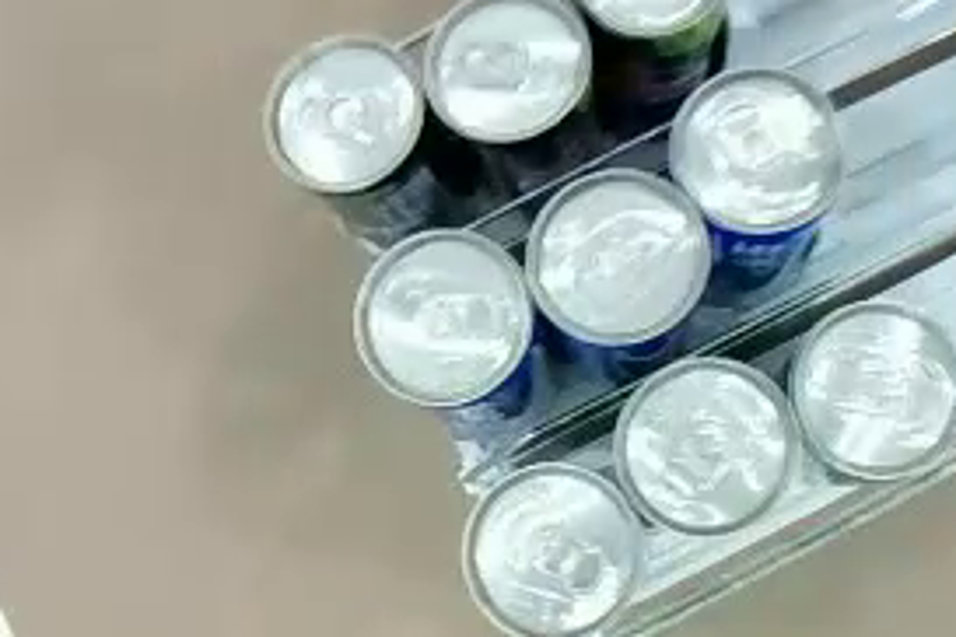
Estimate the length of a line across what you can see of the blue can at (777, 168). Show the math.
Real size ≈ 4.5 cm
Endpoints: (696, 198), (837, 147)
Size in the image = √((837 − 696)² + (198 − 147)²) = 150 px
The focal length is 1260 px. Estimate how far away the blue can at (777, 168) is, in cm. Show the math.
Depth = focal length × real size / size in the image = 1260 × 4.5 / 150 = 37.8 cm
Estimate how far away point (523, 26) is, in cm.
38.8
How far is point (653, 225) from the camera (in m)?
0.364
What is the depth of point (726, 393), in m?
0.359
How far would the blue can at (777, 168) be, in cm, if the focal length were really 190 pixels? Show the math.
Depth = focal length × real size / size in the image = 190 × 4.5 / 150 = 5.7 cm
